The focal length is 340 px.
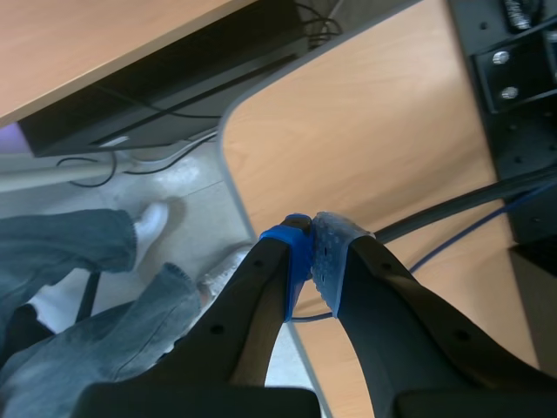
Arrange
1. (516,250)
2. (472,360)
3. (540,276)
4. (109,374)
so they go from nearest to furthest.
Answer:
(472,360) < (540,276) < (516,250) < (109,374)

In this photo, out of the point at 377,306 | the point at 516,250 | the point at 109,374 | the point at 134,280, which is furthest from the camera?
the point at 134,280

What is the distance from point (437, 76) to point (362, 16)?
30.61 inches

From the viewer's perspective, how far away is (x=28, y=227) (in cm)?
78.2

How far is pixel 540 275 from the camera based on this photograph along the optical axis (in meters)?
0.29

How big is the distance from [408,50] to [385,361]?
0.976 feet

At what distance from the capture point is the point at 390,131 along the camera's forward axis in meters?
0.32

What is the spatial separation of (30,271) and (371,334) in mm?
914

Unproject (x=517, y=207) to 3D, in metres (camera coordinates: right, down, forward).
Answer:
(0.220, -0.008, 0.316)

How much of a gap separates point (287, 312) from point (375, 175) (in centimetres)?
24.4

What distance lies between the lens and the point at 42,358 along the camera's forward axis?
0.69 meters

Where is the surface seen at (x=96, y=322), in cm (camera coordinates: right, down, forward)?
(-41.8, 24.1, 76.6)

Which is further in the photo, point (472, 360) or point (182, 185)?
point (182, 185)

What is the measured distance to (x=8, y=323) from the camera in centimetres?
77.9

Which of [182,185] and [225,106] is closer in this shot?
[225,106]

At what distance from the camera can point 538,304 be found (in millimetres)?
306

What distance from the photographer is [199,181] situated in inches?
42.54

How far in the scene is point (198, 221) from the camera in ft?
3.63

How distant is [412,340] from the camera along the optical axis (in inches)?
2.85

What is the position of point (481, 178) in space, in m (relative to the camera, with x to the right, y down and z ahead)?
(0.189, -0.035, 0.320)

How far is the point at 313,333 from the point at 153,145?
28.87 inches

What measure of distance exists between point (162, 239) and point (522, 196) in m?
1.03

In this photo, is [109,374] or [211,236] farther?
[211,236]
